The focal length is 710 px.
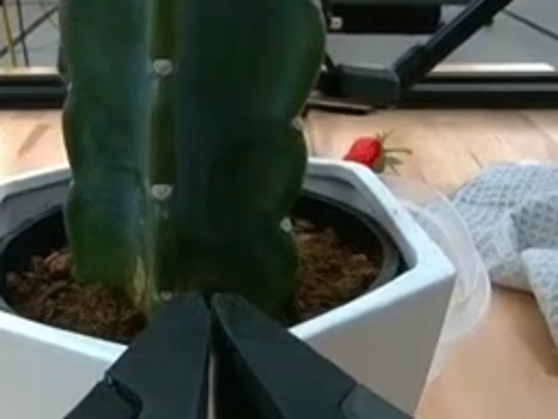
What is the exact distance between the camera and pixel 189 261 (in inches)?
6.88

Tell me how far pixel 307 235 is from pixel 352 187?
2.2cm

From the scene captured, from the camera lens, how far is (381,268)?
0.656ft

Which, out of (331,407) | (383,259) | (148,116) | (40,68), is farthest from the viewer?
(40,68)

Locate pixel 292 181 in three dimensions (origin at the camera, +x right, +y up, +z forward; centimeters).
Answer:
(0.2, 0.7, 17.7)

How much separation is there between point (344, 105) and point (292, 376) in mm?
698

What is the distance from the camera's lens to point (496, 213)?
506 mm

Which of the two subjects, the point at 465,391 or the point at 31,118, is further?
the point at 31,118

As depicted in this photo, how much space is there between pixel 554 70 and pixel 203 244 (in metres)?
0.76

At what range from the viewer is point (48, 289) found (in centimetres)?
19.7

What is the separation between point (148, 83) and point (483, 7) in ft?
2.26

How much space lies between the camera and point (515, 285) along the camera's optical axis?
1.483 feet

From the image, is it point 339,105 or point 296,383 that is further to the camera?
point 339,105

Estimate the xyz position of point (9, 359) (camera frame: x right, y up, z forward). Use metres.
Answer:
(-0.063, -0.035, 0.156)

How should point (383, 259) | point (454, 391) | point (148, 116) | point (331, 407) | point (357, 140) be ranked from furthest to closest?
point (357, 140)
point (454, 391)
point (383, 259)
point (148, 116)
point (331, 407)

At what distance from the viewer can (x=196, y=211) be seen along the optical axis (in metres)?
0.17

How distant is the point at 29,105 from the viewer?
28.23 inches

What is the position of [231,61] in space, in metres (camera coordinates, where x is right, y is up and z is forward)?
(-0.011, 0.033, 0.159)

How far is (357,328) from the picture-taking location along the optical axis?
0.546 feet

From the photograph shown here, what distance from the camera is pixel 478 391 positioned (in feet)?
1.21

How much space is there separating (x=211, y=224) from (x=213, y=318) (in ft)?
0.26

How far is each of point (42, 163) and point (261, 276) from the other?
1.496 feet

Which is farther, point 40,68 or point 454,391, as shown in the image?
point 40,68
